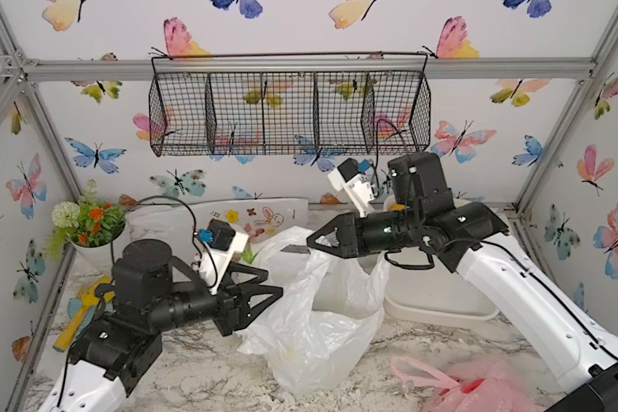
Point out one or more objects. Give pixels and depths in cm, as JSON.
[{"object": "potted flower plant", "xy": [94, 228], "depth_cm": 99.1}, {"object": "black wire basket", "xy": [213, 104], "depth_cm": 99.8}]
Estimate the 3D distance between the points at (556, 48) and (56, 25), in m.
1.00
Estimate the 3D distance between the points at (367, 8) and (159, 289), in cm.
68.6
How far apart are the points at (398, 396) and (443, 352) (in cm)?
14.3
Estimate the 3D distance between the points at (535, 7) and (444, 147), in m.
0.34
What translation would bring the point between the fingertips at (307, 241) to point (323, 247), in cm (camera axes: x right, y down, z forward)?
2.4, 1.0, -2.8
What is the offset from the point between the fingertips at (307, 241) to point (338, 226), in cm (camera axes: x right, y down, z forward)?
4.4, -2.2, -4.8
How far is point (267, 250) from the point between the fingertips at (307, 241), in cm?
7.1
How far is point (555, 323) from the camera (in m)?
0.48
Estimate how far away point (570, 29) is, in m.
0.92
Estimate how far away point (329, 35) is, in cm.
90.6
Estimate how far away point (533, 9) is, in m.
0.89
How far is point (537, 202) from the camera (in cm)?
121.4
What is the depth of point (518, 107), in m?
1.05
